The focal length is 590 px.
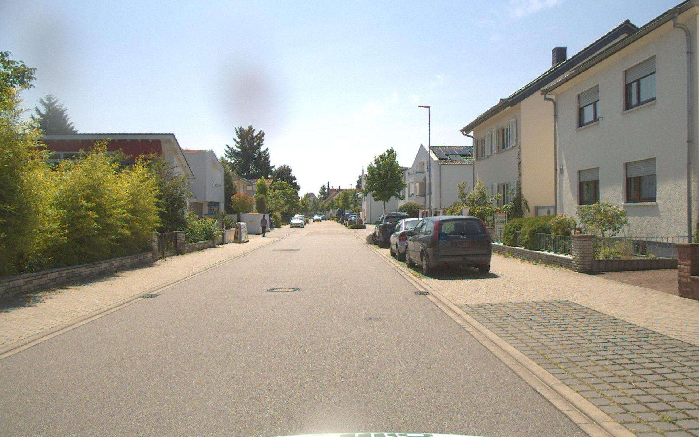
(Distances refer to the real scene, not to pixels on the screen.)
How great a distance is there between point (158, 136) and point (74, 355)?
1246 inches

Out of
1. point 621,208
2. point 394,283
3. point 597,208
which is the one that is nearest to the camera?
point 394,283

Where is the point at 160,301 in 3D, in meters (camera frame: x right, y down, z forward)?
(-3.85, 1.63, 11.58)

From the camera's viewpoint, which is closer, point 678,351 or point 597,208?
point 678,351

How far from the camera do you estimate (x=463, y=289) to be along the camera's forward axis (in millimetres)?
12786

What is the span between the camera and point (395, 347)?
7.23 m

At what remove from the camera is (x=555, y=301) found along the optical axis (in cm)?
1057

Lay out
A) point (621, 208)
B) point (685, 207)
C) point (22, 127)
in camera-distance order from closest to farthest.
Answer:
1. point (22, 127)
2. point (685, 207)
3. point (621, 208)

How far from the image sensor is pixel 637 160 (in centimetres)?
1800

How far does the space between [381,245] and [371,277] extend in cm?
1382

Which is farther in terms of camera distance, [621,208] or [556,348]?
[621,208]

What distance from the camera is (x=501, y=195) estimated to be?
32.3 m

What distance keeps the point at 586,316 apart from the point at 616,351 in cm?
286

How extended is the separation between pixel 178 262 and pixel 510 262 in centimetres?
1180

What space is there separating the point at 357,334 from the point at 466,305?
3.21 metres

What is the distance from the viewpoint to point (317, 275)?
16.1 m

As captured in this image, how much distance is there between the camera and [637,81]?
18.1 metres

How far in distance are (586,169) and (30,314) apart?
1864 cm

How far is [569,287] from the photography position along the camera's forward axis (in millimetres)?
12500

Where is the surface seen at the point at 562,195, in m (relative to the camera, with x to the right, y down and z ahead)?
(8.51, -0.76, 24.16)

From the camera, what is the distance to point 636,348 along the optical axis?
22.6 ft

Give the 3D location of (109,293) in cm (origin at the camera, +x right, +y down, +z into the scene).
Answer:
(-536, 163, 1280)

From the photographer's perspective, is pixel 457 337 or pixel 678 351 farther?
pixel 457 337
